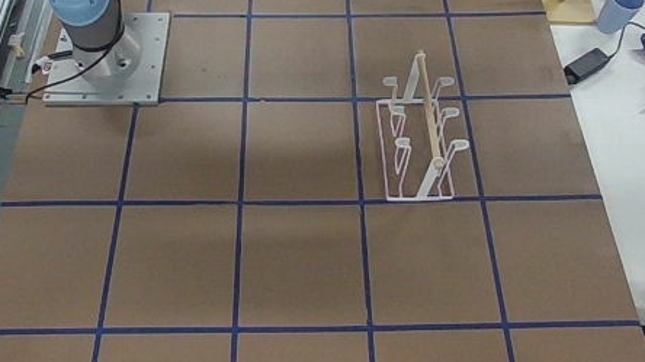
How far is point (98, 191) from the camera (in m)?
1.075
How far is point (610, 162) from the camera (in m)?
1.186
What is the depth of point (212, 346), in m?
0.931
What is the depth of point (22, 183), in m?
1.084
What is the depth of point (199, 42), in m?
1.262
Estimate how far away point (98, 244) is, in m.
1.025
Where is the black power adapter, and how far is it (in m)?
(584, 66), 1.284 m
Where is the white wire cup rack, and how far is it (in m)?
(417, 153), 1.112 m
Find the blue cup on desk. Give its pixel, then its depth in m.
(622, 3), 1.304 m
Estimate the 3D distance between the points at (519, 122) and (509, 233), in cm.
25.5
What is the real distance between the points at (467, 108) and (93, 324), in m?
0.862
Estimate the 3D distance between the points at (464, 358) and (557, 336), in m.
0.170
